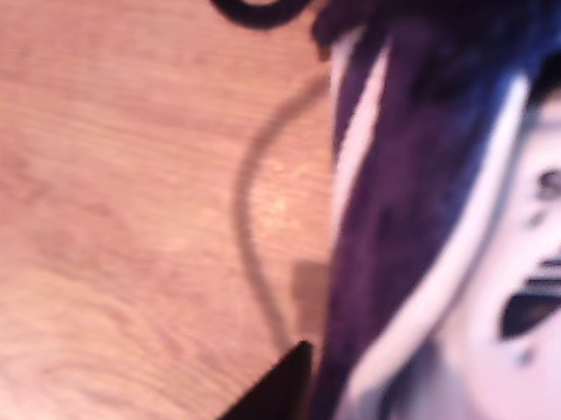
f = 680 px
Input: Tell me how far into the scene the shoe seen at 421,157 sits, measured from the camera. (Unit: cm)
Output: about 7.0 centimeters
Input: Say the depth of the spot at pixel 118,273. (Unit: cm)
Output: about 18.0 centimeters
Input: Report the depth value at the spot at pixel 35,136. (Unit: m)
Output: about 0.181 meters
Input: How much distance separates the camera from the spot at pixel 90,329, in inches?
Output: about 7.3 inches
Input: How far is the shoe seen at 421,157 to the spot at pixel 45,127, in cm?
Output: about 13.3 centimeters
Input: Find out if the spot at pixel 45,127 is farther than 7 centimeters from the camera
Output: yes
